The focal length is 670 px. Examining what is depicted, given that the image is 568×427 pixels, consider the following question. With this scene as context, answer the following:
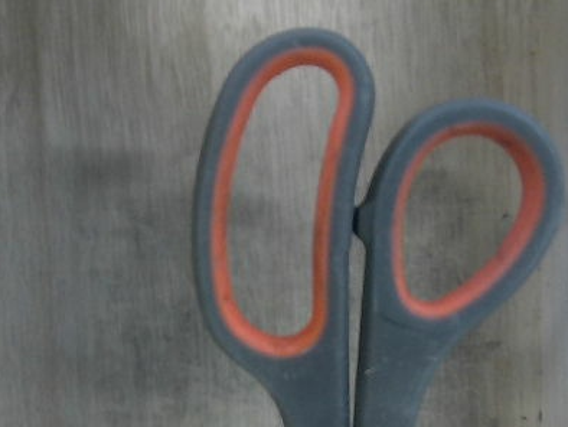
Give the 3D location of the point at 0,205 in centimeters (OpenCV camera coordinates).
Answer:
(-8.7, -0.2, 20.9)

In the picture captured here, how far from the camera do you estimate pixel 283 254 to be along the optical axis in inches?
8.27

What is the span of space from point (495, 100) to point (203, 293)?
0.384 feet

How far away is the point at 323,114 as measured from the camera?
207 millimetres

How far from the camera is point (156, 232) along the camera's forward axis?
0.21 meters

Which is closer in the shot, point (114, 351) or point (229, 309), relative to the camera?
point (229, 309)

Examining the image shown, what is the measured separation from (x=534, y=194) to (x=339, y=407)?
62 millimetres

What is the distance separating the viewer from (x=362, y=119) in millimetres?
140

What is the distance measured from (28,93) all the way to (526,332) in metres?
0.17

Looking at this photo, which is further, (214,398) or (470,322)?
(214,398)

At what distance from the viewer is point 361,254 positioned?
195mm

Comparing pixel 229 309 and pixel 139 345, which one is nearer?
pixel 229 309

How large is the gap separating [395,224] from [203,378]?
101mm

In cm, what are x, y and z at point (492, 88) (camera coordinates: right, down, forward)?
(6.4, -3.8, 20.8)

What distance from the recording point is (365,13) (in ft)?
0.68

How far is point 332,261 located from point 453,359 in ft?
0.31

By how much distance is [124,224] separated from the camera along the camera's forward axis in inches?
8.23

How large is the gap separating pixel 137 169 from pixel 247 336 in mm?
86

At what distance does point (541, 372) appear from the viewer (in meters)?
0.21

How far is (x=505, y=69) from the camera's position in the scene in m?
0.21

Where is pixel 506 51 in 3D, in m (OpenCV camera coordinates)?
(0.069, -0.050, 0.208)
